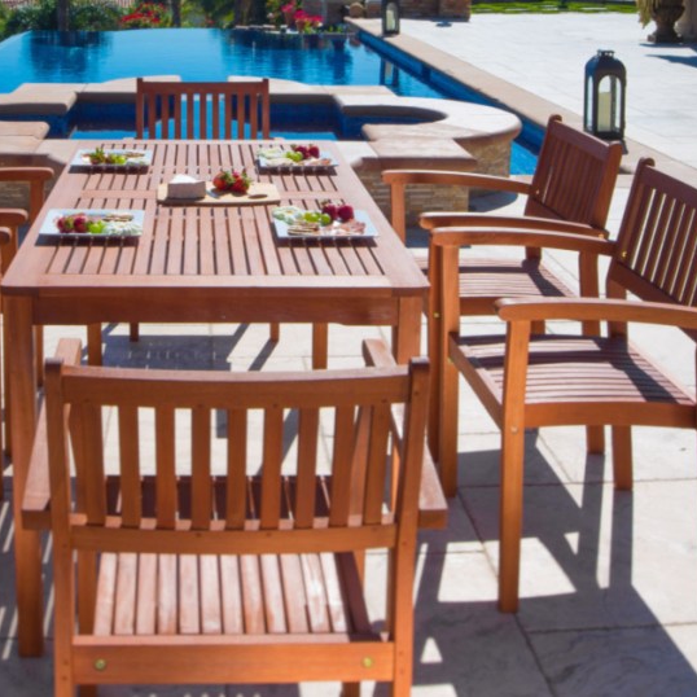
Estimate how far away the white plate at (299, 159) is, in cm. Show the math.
Endpoints: (254, 158), (332, 157)
Real span ≈ 25.6 cm
Span in the image = √((332 − 254)² + (158 − 157)²) = 78 px
Focal length ≈ 1280 px
Depth = focal length × real span ÷ span in the image = 1280 × 25.6 ÷ 78 = 420.1 cm
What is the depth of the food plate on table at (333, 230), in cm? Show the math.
Endpoints: (271, 224), (374, 226)
Real span ≈ 27.0 cm
Span in the image = √((374 − 271)² + (226 − 224)²) = 103 px
Depth = focal length × real span ÷ span in the image = 1280 × 27.0 ÷ 103 = 335.5 cm
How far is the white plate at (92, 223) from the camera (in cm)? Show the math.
Endpoints: (40, 225), (144, 226)
Real span ≈ 27.3 cm
Span in the image = √((144 − 40)² + (226 − 225)²) = 104 px
Depth = focal length × real span ÷ span in the image = 1280 × 27.3 ÷ 104 = 336.0 cm
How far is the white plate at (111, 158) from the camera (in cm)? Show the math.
Endpoints: (72, 158), (151, 162)
Real span ≈ 26.5 cm
Span in the image = √((151 − 72)² + (162 − 158)²) = 79 px
Depth = focal length × real span ÷ span in the image = 1280 × 26.5 ÷ 79 = 429.4 cm
